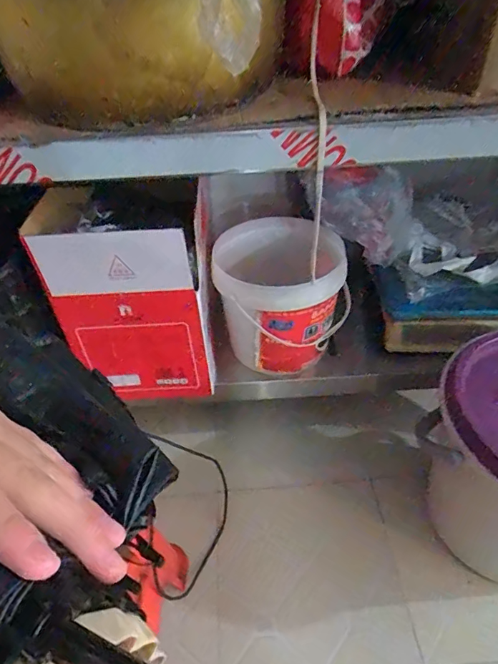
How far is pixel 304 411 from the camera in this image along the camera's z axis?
0.868m

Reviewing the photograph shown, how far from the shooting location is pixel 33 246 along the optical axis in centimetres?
58.2

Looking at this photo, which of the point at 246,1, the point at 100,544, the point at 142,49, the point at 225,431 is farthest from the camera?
the point at 225,431

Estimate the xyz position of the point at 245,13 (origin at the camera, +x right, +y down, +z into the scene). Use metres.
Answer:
(-0.004, -0.298, 0.425)

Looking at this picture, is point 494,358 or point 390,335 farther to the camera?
point 390,335

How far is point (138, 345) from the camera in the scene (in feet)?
2.323

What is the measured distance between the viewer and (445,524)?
0.786 metres

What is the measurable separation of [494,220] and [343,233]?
29.6 cm

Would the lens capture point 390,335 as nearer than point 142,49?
No

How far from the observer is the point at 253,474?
2.912 ft

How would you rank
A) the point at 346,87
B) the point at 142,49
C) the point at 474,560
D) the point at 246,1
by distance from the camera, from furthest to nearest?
the point at 474,560, the point at 346,87, the point at 142,49, the point at 246,1

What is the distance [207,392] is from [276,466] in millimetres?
216

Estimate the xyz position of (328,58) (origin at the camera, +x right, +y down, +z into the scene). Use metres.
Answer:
(0.118, -0.404, 0.669)

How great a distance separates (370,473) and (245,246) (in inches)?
19.38

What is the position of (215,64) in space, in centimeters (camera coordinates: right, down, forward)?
(-3.8, -30.3, 51.3)

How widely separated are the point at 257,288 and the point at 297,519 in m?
0.455

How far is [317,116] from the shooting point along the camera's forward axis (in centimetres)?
54.9

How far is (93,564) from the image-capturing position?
0.577 feet

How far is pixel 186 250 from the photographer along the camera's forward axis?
0.593 metres

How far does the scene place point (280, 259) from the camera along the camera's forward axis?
0.845 meters

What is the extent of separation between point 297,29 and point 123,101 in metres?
0.313

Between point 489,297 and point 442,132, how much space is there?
1.276ft

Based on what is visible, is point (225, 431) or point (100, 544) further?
point (225, 431)
